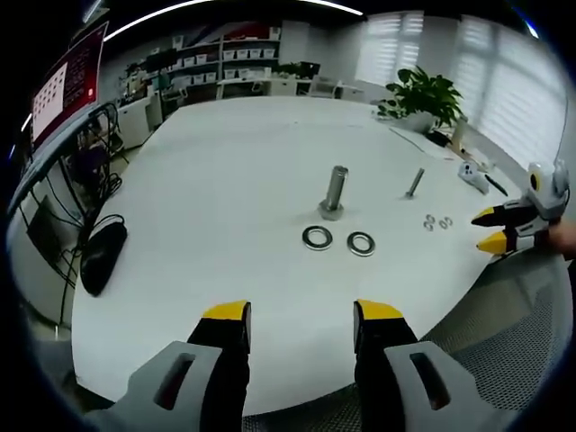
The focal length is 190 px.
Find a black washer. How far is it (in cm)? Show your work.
Position in the image: (317, 247)
Edges: (302, 238), (332, 238)
Size in the image = 332 - 302 = 30 px
Actual size ≈ 3.6 cm
Depth = focal length · actual size / size in the image = 190 · 3.6 / 30 = 22.8 cm
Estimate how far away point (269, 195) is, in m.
0.27
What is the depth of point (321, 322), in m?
0.15
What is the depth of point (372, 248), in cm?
21.9
